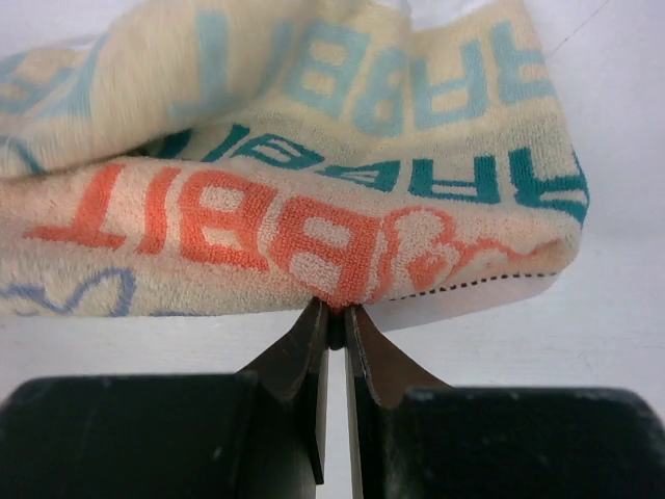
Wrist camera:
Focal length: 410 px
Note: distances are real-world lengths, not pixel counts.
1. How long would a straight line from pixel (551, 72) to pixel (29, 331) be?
369 mm
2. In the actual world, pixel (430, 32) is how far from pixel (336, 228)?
112 mm
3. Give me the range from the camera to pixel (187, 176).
150 mm
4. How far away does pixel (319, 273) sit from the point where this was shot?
138 mm
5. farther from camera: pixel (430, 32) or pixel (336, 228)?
pixel (430, 32)
